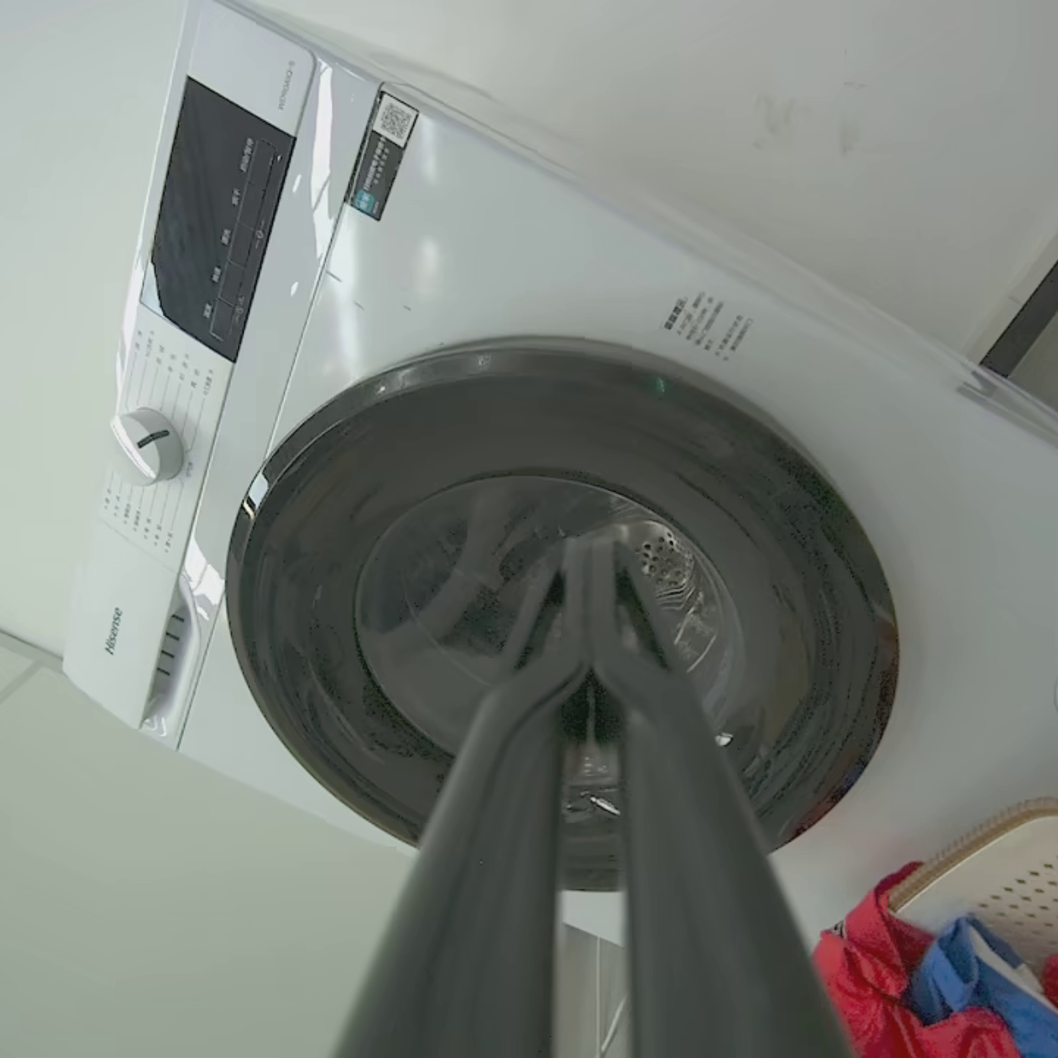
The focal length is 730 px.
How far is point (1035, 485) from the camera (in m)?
0.461
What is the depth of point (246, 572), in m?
0.519
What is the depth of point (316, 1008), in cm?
113.0
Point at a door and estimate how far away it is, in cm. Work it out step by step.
Pixel: (807, 587)
Edges: (229, 591), (889, 591)
Size in pixels = 889 − 229 = 660 px
Actual size ≈ 45.6 cm
Distance = focal length × actual size ÷ size in pixels = 730 × 45.6 ÷ 660 = 50.4 cm
